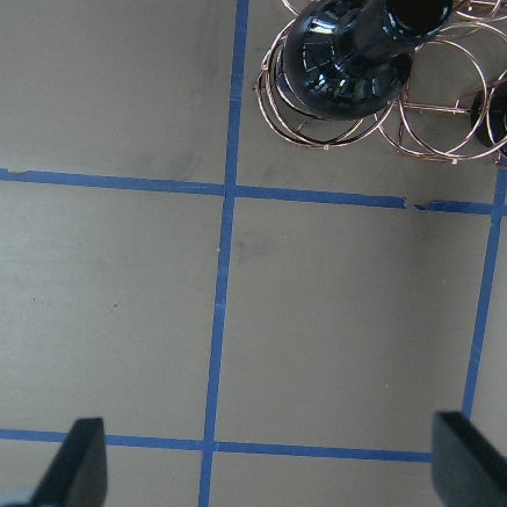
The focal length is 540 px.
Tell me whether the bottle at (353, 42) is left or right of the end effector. In this image, the bottle at (353, 42) sits on the gripper's right.
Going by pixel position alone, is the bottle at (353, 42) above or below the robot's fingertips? In the picture, the bottle at (353, 42) is above the robot's fingertips.
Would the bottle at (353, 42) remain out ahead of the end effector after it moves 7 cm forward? yes
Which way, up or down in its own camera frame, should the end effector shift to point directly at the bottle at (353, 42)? In the camera picture, the jaws need to travel toward the bottle at (353, 42) by going up.
